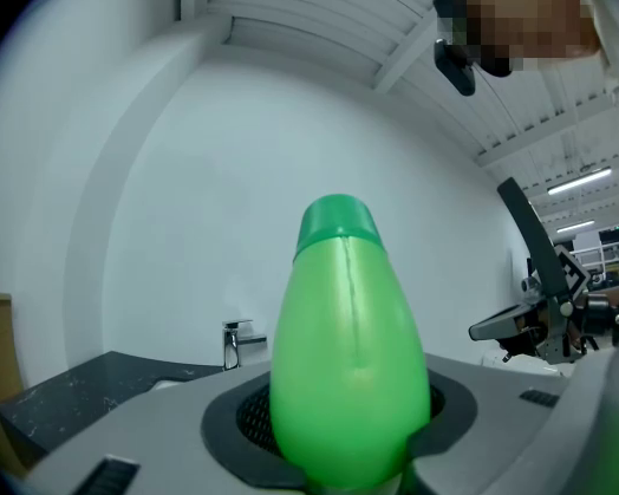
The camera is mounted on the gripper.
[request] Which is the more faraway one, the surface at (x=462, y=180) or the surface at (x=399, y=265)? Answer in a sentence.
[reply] It's the surface at (x=462, y=180).
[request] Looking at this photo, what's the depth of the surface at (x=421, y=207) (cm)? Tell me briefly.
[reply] 105.3 centimetres from the camera.
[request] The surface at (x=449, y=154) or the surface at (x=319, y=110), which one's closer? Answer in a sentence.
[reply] It looks like the surface at (x=319, y=110) is nearer.
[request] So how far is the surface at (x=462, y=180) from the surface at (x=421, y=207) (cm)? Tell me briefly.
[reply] Around 100.5 centimetres.
